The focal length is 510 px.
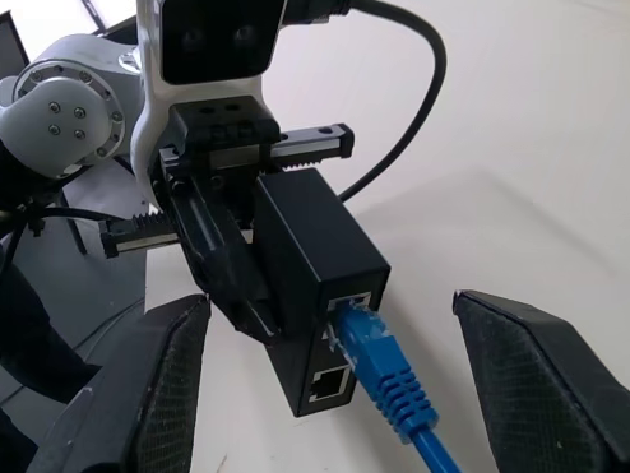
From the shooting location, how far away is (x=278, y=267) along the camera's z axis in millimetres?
137

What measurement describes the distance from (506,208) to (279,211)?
0.211 meters

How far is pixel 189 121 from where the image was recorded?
168 mm

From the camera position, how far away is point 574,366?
0.070 meters

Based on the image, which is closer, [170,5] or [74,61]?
[170,5]

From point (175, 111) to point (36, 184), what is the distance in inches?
5.23

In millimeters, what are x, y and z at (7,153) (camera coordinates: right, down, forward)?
(-155, -42, 244)

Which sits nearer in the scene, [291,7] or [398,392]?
[398,392]

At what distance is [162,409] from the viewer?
6.6cm

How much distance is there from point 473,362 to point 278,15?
0.123m

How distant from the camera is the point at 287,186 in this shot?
0.145 m

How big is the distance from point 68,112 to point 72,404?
207 millimetres

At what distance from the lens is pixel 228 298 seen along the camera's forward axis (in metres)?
0.137

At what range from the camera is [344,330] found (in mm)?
122

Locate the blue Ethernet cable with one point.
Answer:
[415,423]

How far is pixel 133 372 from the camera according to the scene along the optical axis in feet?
0.220

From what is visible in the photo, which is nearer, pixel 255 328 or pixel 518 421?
pixel 518 421

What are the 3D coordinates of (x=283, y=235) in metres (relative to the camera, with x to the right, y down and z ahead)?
(-0.008, 0.000, 0.132)
